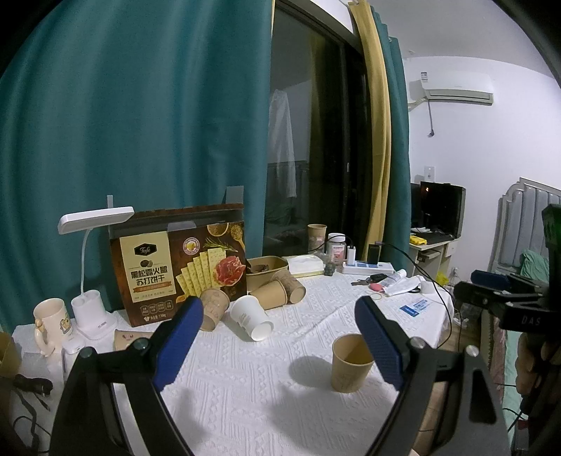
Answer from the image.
From this vantage point, how far off is point (284,411)? Use inches. Answer: About 9.5 inches.
What's nearer the camera in this picture, point (385,218) or point (271,413)? Answer: Point (271,413).
Is point (315,395) nearer the camera than point (128,172), or is it the reverse? Answer: Point (315,395).
Camera-to-point (298,360) range? Use inches. Answer: About 13.9 inches.
In this picture, how far from the camera is point (216,122)? Use inches. Answer: About 20.8 inches.
How distant is point (385,218) from point (315,395)? Use inches. Answer: About 43.7 inches.
Any idea how far point (216,122) is from point (128,172)? Use inches. Answer: About 10.9 inches.
